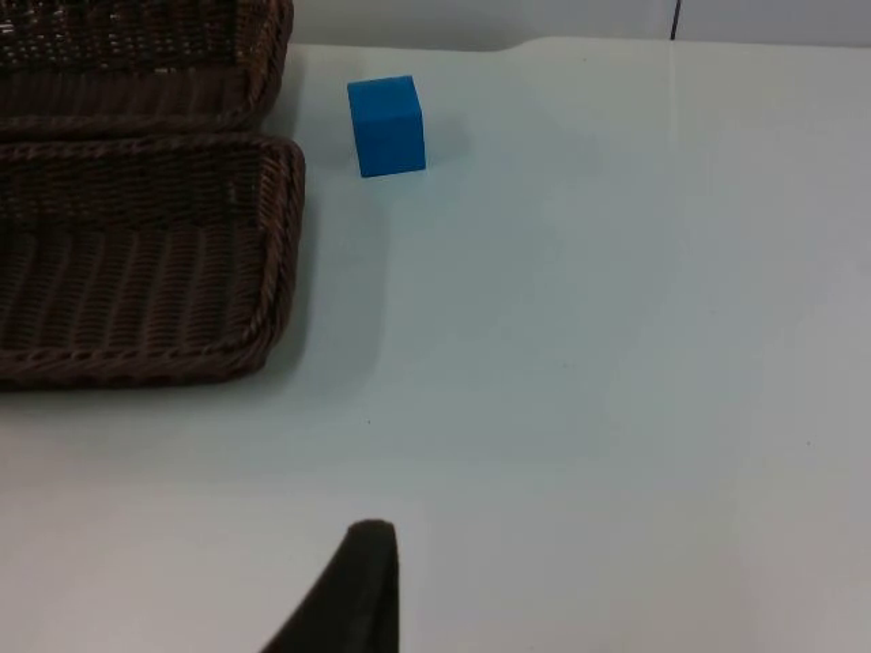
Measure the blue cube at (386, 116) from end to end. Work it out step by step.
True span ≈ 6.6 cm
Endpoints: (381, 80), (395, 173)
Span in pixels = √((395 − 381)² + (173 − 80)²) = 94 px
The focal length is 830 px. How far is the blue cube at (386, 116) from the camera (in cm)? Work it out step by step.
Depth = focal length × true span / span in pixels = 830 × 6.6 / 94 = 58.3 cm
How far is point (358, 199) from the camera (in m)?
0.603
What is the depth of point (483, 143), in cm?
63.9
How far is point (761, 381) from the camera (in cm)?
48.0
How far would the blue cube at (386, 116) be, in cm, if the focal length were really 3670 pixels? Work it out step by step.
Depth = focal length × true span / span in pixels = 3670 × 6.6 / 94 = 257.7 cm
